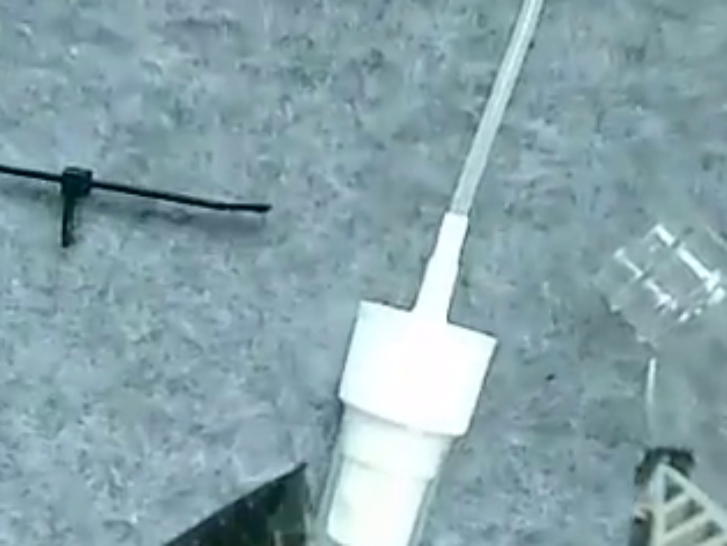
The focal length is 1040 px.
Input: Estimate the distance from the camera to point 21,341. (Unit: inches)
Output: 7.3in
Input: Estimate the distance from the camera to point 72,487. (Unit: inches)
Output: 7.2in
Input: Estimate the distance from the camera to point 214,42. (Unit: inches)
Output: 7.3in
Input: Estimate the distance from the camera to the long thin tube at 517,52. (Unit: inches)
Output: 7.1in
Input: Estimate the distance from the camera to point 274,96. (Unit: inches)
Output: 7.2in
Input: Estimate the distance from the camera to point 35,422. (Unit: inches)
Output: 7.2in
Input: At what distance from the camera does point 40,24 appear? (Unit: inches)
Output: 7.4in
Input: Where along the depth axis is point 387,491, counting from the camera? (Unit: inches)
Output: 6.5in
